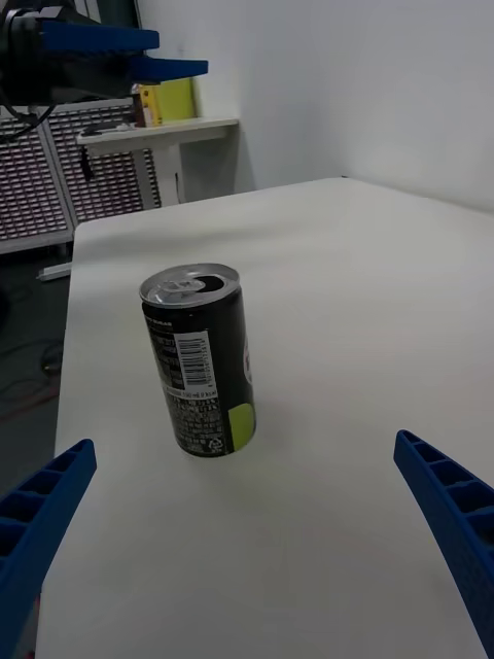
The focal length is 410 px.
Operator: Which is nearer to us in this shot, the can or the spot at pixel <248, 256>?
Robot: the can
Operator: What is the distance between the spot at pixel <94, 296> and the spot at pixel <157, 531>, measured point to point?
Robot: about 33.5 centimetres
